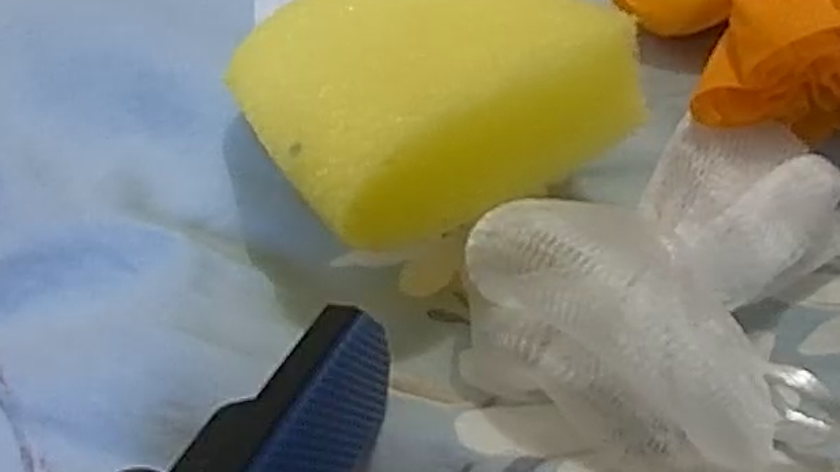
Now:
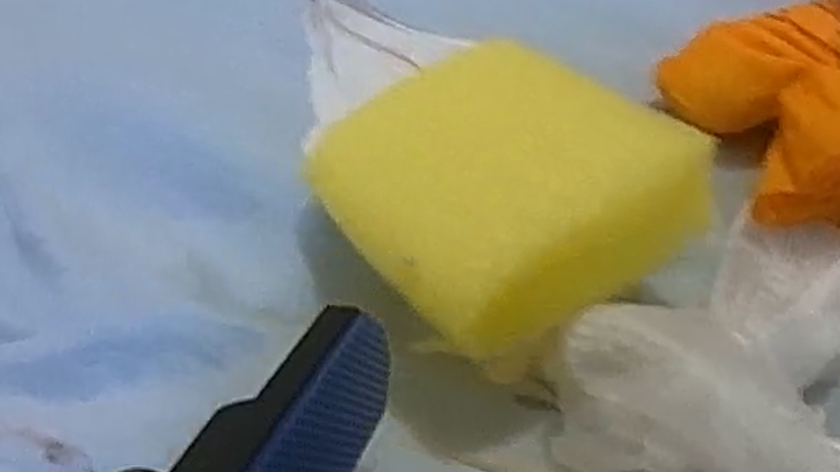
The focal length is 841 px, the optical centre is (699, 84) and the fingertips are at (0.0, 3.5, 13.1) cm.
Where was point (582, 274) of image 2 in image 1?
[485, 163]
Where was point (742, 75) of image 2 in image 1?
out of view
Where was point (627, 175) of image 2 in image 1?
[538, 58]
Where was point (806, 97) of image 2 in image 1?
out of view
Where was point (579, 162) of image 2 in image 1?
[489, 45]
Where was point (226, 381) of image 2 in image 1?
[146, 293]
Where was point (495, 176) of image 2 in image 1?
[399, 60]
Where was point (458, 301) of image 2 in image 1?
[340, 186]
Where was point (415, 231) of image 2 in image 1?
[307, 119]
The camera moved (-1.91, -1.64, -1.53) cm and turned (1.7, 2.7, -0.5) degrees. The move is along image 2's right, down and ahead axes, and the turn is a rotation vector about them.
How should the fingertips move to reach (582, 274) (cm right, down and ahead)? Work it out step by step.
In image 1: (485, 163)
Lens distortion: small
With the camera's turn undone = (485, 163) rotated by (-1.7, -2.7, 0.5) degrees = (441, 187)
Parallax in x = 441 − 582 = -141 px
Pixels from centre = 441 − 699 = -258 px
Depth = (focal length × move right − pixels from centre × move ahead) ÷ parallax = (841 × (-1.91) − (-258) × (-1.53)) ÷ (-141) = (-1606.31 − 394.74) ÷ (-141) = -2001.05 ÷ (-141) = 14.2 cm
Right of the camera = (x − centre x) × depth ÷ focal length = (582 − 699) × 14.2 ÷ 841 = -2.0 cm
Down from the camera = (y − centre y) × depth ÷ focal length = (274 − 84) × 14.2 ÷ 841 = 3.2 cm
Offset = (right, down, depth) − fingertips = (-2.0, 3.2, 14.2) − (0.0, 3.5, 13.1) = (-2.0, -0.3, 1.1) cm
Between the fingers? maybe
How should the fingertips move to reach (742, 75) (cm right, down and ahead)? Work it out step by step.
In image 1: out of view, so can't triangulate
Depth ≈ 19.1 cm
Right of the camera = (x − centre x) × depth ÷ focal length = (742 − 699) × 19.1 ÷ 841 = 1.0 cm
Down from the camera = (y − centre y) × depth ÷ focal length = (75 − 84) × 19.1 ÷ 841 = -0.2 cm
Offset = (right, down, depth) − fingertips = (1.0, -0.2, 19.1) − (0.0, 3.5, 13.1) = (1.0, -3.7, 6.0) cm
Between the fingers? no
